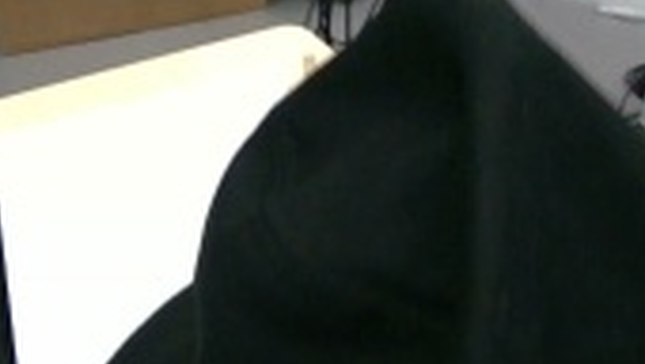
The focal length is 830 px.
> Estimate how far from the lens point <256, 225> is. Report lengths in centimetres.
About 18.4 cm.
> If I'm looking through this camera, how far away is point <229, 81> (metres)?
About 0.744 m.
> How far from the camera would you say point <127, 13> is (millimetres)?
About 2162 mm.
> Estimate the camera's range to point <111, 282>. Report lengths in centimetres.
About 53.4 cm.
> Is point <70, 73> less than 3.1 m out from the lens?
Yes.
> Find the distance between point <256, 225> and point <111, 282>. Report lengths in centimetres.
About 37.6 cm.
